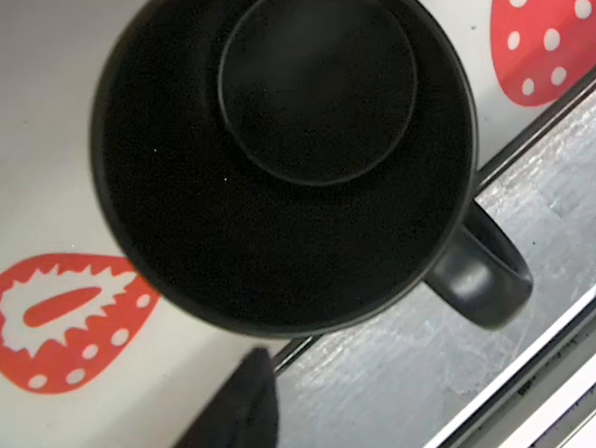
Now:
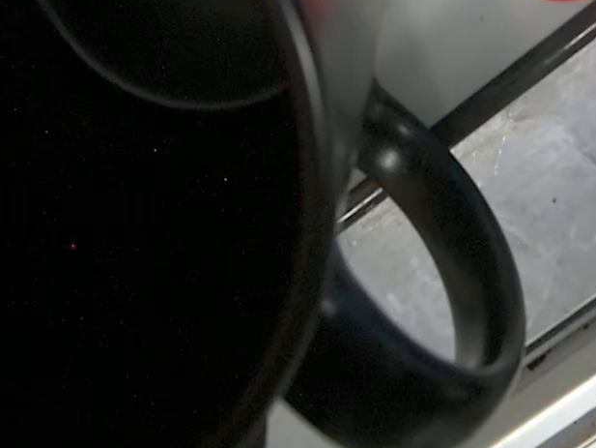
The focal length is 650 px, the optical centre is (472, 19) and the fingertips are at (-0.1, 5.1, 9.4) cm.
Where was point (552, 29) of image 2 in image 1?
[527, 123]
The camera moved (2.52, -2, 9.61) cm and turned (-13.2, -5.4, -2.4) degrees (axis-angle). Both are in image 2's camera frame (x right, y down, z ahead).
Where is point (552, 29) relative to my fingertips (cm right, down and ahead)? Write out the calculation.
Same point in image 1: (527, 123)
Lens distortion: small, but non-square pixels can throw off triangulation
Depth ≈ 14.6 cm
Right of the camera = (x - centre x) * depth / focal length = (552 - 472) * 14.6 / 650 = 1.8 cm
Down from the camera = (y - centre y) * depth / focal length = (29 - 19) * 14.6 / 650 = 0.2 cm
From the fingertips = (right, down, depth) - fingertips = (1.8, 0.2, 14.6) - (-0.1, 5.1, 9.4) = (1.9, -4.9, 5.2) cm
Between the fingers? no
